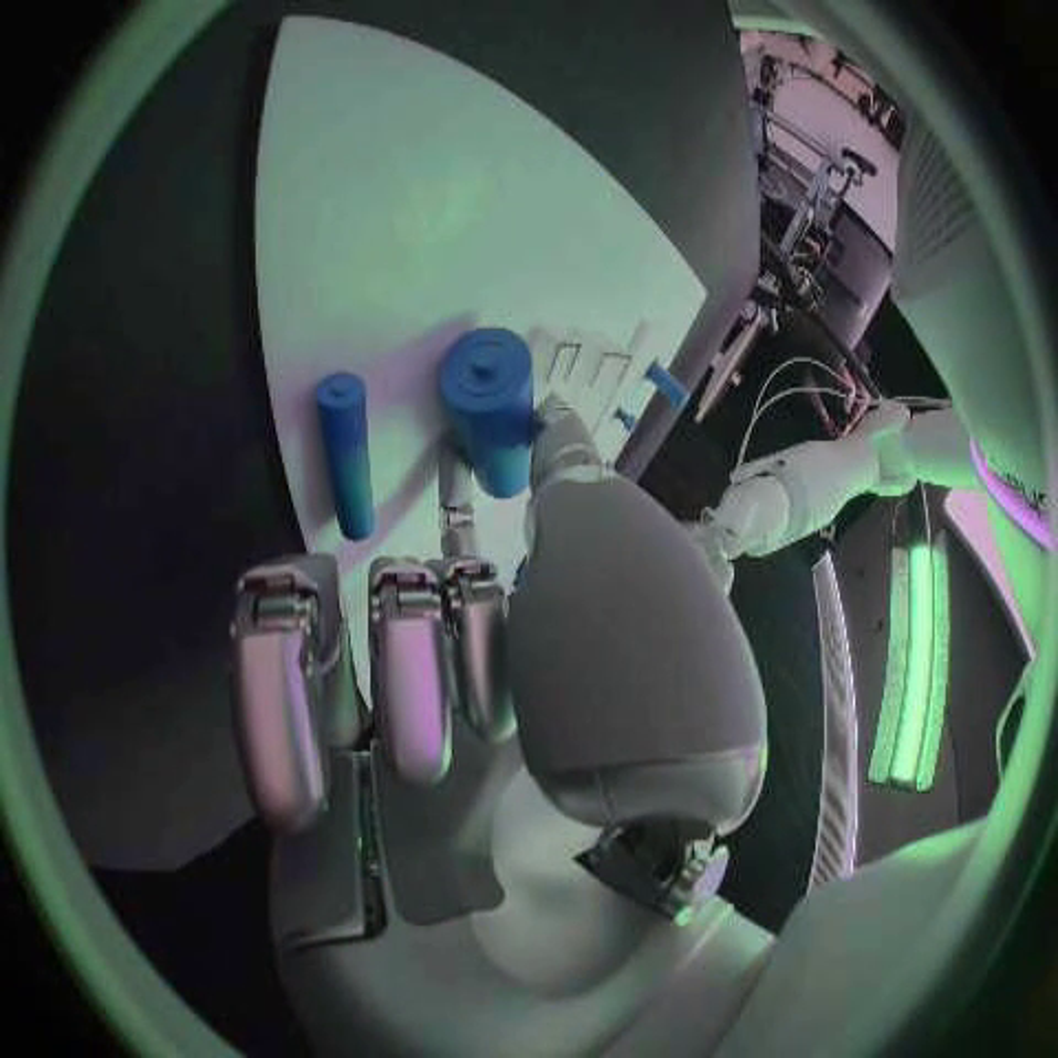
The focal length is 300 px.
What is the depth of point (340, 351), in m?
0.071
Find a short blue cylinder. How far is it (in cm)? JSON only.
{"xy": [340, 397], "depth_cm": 6.8}
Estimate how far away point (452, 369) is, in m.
0.097
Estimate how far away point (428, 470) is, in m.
0.132
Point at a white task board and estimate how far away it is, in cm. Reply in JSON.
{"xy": [406, 203], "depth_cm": 5.7}
